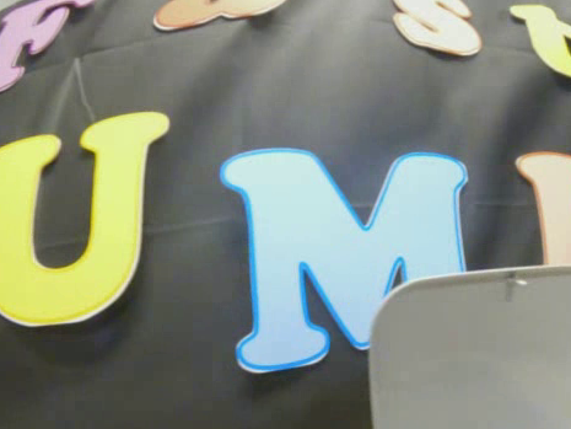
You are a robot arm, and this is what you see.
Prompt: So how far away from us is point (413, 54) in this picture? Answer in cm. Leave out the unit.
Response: 61.0

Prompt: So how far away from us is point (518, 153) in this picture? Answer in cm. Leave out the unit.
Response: 57.1

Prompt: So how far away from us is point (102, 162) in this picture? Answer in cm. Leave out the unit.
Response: 54.6

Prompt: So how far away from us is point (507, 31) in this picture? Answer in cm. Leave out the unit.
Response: 64.9

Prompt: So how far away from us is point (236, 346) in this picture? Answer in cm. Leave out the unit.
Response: 48.2

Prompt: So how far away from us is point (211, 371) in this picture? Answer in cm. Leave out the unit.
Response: 47.2

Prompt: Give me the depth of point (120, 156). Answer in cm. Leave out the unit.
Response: 54.7

